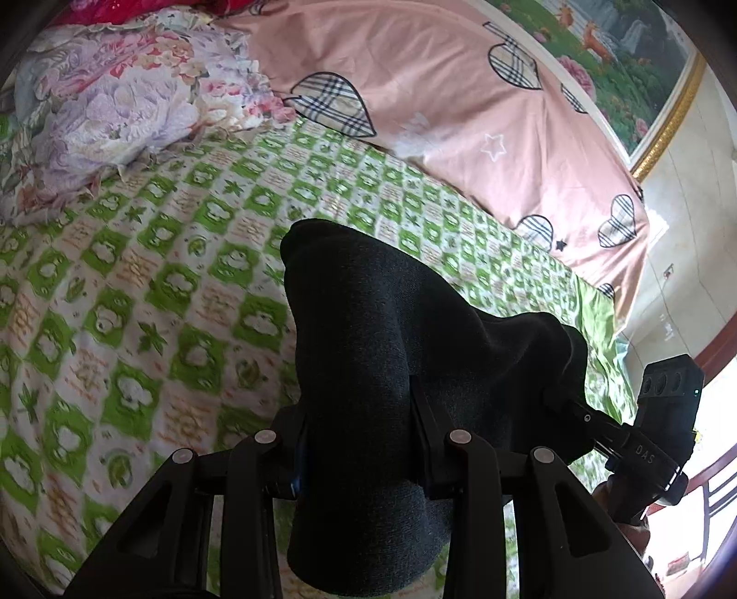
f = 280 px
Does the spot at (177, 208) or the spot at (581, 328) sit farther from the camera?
spot at (581, 328)
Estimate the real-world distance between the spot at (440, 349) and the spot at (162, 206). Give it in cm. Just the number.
27.6
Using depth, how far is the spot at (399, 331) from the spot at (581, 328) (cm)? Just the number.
74.8
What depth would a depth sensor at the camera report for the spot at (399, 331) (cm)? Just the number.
11.6
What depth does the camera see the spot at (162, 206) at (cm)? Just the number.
21.6
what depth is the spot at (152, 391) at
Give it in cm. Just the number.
14.0
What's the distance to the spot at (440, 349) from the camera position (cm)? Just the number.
13.6
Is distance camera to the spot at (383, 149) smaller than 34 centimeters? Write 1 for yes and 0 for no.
0
